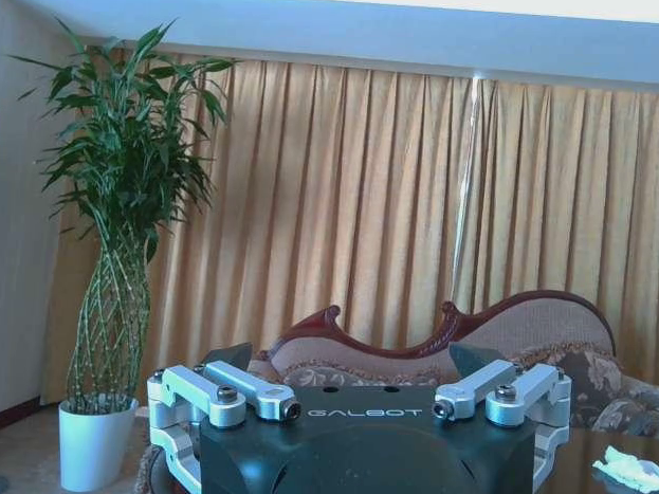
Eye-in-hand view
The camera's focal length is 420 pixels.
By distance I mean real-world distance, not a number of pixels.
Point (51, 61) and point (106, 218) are 120 cm apart.
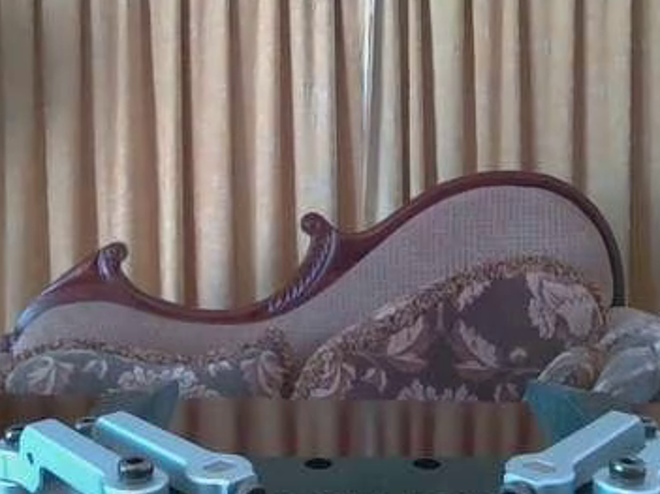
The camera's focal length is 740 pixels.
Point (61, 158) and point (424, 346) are 157 cm apart.
